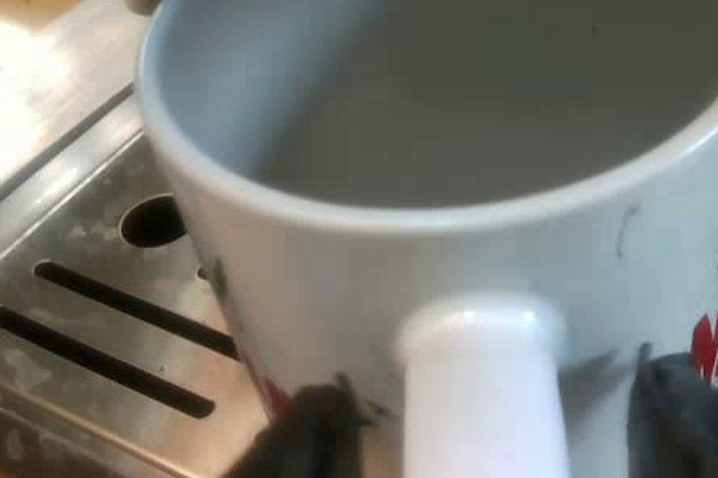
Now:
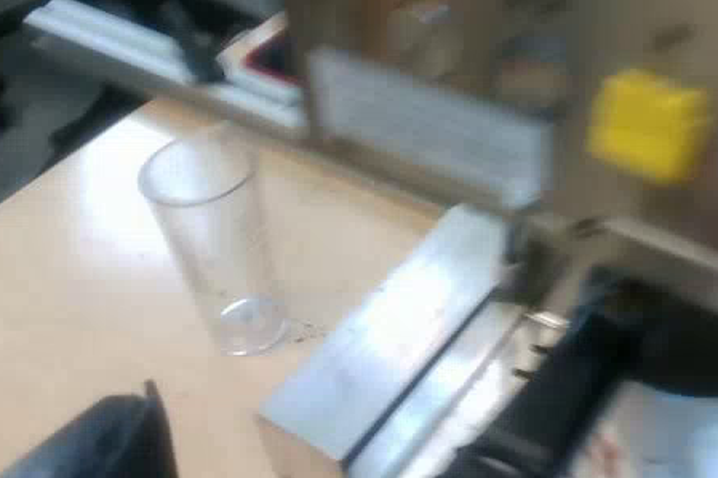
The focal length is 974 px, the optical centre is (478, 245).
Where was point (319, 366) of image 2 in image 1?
out of view
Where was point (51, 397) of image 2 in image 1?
out of view
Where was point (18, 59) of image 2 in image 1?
out of view
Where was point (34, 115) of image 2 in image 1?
out of view
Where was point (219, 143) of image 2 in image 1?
out of view
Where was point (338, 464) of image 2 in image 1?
out of view
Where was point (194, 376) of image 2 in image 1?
out of view
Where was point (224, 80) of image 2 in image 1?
out of view
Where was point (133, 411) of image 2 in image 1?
on the gripper
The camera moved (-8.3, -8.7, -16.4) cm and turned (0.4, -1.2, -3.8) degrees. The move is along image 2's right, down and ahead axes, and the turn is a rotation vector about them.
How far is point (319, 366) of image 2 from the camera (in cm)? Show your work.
In image 1: out of view, so can't triangulate
Depth by eye ≈ 45.1 cm
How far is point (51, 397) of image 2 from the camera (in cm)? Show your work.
In image 1: out of view, so can't triangulate
Depth by eye ≈ 50.1 cm
